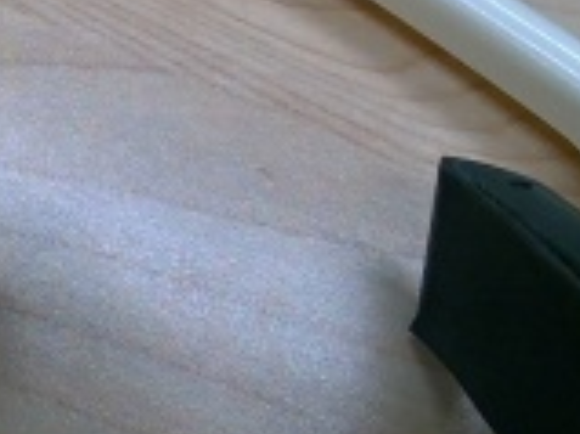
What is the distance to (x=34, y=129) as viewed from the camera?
11.6 cm

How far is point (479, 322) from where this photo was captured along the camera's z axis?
86 millimetres

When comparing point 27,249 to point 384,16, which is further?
point 384,16

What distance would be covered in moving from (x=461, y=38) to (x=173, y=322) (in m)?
0.064

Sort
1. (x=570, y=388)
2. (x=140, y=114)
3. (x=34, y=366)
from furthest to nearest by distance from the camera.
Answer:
1. (x=140, y=114)
2. (x=34, y=366)
3. (x=570, y=388)

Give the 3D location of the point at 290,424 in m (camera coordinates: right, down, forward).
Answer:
(0.000, 0.026, 0.104)

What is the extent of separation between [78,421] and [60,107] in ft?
0.158

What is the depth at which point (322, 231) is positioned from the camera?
4.61 inches

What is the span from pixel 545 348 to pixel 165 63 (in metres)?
0.074

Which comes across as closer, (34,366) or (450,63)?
(34,366)

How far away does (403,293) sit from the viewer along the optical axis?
4.52 inches

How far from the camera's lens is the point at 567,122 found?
127mm

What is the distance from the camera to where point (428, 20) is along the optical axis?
131mm

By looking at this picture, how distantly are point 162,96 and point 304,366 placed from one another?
1.83 inches

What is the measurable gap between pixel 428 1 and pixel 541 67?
2.0 centimetres

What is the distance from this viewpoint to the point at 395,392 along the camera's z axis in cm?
10.9

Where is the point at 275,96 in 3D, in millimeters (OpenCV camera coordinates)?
(-3, -19, 126)

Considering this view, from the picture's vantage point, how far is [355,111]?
12.8 centimetres

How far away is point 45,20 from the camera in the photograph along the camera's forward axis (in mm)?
126

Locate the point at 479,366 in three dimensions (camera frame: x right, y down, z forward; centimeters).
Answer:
(1.8, 1.5, 8.6)

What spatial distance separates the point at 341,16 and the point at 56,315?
6.9 cm

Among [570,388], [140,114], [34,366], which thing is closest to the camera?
[570,388]

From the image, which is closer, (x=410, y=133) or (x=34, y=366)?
(x=34, y=366)
